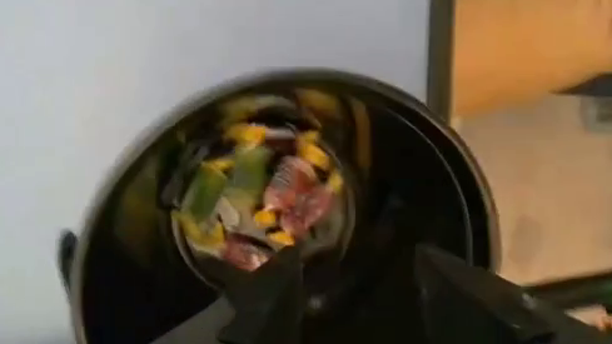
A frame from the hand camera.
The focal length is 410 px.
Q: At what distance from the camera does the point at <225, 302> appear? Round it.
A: That's 7 cm.
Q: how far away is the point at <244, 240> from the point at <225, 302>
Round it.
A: Best guess: 16 cm.
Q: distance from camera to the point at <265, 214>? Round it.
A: Roughly 23 cm.
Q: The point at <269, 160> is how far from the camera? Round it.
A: 23 cm from the camera.
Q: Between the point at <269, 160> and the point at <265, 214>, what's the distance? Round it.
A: About 3 cm apart.
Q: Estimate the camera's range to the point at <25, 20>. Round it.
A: Its depth is about 20 cm.
